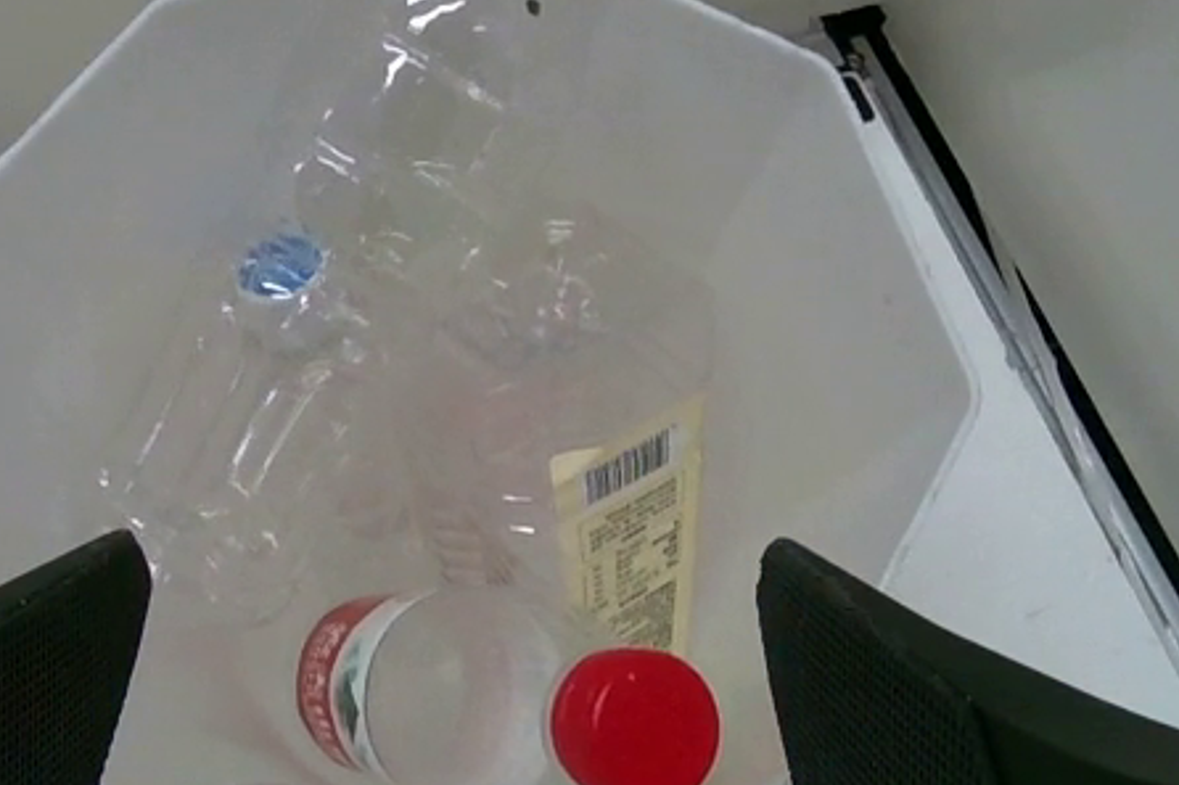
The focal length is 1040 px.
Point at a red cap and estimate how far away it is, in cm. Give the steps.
Pixel: (635, 720)
Edges: (551, 729), (720, 729)
Apparent span = 720 - 551 = 169 px
Actual span ≈ 3.4 cm
Distance from the camera = focal length × actual span / apparent span = 1040 × 3.4 / 169 = 20.9 cm
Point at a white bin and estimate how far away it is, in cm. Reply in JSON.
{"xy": [717, 138], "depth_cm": 26.2}
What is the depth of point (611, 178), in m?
0.29
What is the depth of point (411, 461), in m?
0.33
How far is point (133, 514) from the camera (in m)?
0.28
